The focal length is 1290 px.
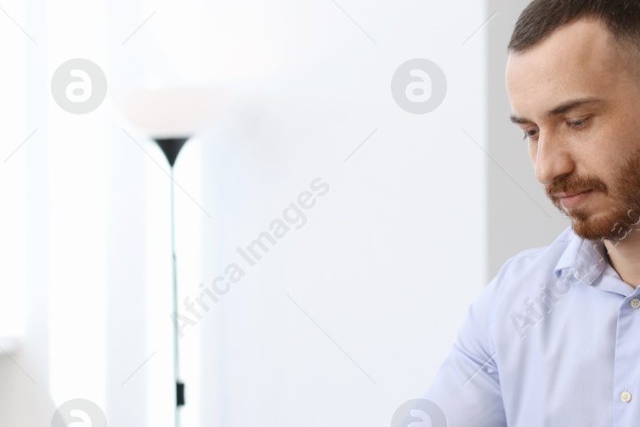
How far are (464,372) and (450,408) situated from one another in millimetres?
62

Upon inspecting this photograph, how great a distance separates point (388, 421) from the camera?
3.31 meters

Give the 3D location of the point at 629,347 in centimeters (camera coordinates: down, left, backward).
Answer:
(18, -40, -170)

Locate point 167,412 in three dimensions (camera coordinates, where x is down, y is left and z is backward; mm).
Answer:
(584, 447, -3751)

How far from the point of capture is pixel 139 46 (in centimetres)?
379

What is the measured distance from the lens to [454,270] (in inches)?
127

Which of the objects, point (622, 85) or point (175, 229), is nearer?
point (622, 85)

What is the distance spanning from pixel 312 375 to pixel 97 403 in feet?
2.51

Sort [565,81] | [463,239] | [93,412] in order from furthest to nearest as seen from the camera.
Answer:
[93,412]
[463,239]
[565,81]

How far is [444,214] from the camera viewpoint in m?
3.24

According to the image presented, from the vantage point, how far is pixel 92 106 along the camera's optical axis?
12.7ft

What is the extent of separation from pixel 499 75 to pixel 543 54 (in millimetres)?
1508

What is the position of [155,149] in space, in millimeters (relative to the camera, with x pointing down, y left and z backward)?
(-188, 481, -3761)

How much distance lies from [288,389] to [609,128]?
1.93 m

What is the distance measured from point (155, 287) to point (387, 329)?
2.65 ft

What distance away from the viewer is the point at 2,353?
13.0 ft

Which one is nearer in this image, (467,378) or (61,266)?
(467,378)

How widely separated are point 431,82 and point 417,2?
8.2 inches

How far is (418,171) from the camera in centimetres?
328

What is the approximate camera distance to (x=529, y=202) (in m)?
3.32

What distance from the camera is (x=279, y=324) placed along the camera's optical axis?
11.5 feet

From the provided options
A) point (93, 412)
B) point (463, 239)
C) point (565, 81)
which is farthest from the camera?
point (93, 412)

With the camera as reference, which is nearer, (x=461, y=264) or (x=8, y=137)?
(x=461, y=264)
